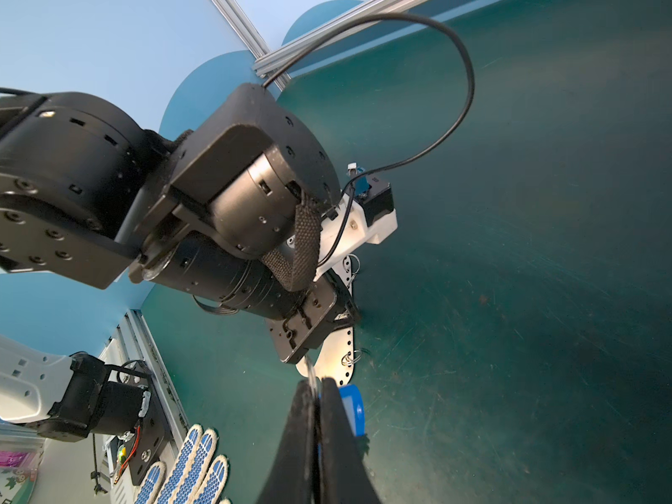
Comparing the point at (274, 214) with the keys at (347, 360), the nearer to the camera is the point at (274, 214).
The point at (77, 221) appears at a camera distance of 5 in.
Between the point at (446, 305) and the point at (588, 360), the one closer to the camera is the point at (588, 360).
